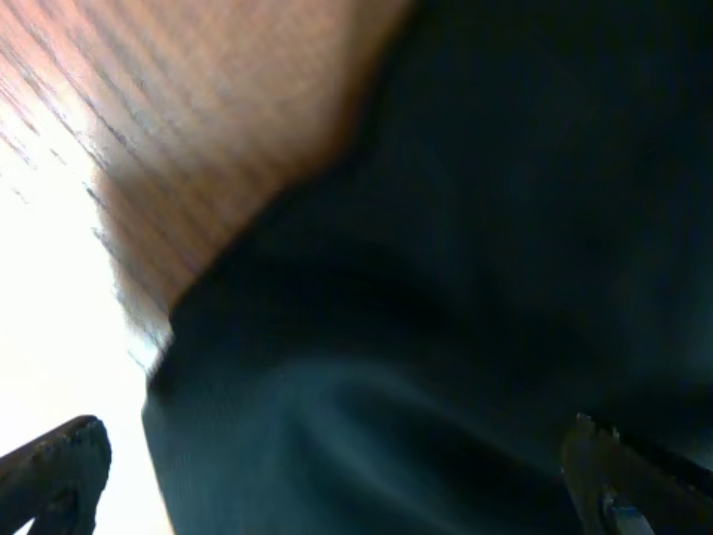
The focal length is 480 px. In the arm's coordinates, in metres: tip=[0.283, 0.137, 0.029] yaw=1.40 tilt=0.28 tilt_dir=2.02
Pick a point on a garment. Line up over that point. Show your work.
Garment: at (534, 266)
Spot straight below the gripper: (303, 357)
Gap right in the picture ≈ 0.067 m
Gap up in the picture ≈ 0.021 m
Picture right, in the arm's axes = (cos(yaw), sin(yaw)) = (cos(1.40), sin(1.40)) = (0.170, 0.985)
Picture up, in the arm's axes = (-sin(yaw), cos(yaw)) = (-0.985, 0.170)
Move = gap right × picture right + gap up × picture up = 0.067 × (0.170, 0.985) + 0.021 × (-0.985, 0.170) = (-0.009, 0.070) m
New position = tip + move = (0.283, 0.137) + (-0.009, 0.070) = (0.274, 0.207) m
Distance to move = √((-0.009)² + 0.070²) = 0.071 m
Lined up already (within 0.02 m)? 0.071 ≥ 0.02, so no
